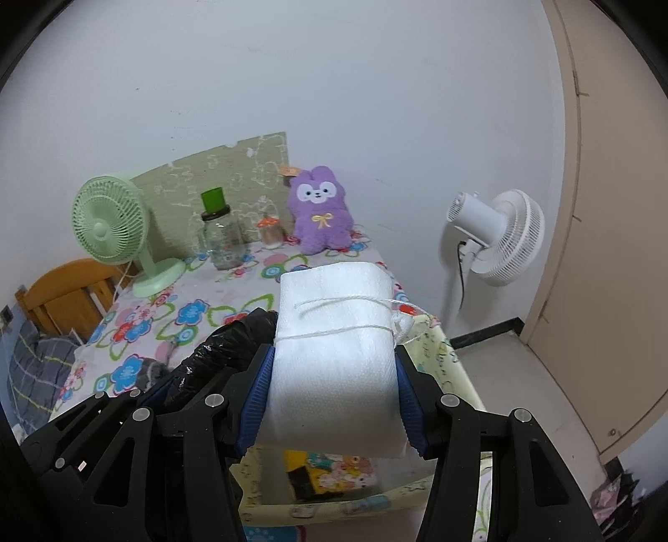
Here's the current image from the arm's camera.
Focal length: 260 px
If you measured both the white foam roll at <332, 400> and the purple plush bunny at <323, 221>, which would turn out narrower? white foam roll
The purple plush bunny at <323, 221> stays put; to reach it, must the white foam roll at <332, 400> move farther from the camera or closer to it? farther
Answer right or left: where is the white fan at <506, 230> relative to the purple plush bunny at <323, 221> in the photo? right
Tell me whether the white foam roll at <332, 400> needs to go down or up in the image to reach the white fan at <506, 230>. up
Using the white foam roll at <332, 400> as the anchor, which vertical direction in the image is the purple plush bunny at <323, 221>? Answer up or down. up
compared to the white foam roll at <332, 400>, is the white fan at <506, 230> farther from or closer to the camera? farther
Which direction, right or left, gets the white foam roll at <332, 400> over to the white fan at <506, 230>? right
